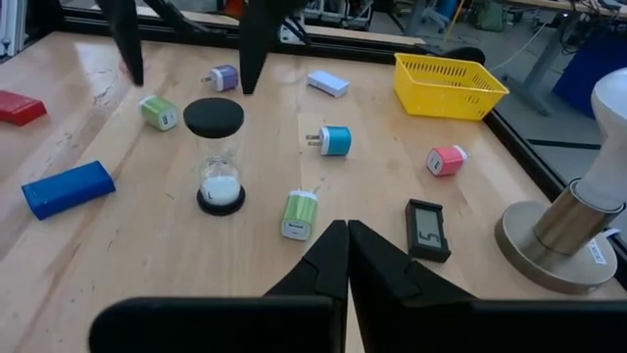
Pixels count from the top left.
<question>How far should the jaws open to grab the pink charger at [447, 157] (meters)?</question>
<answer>0.031 m</answer>
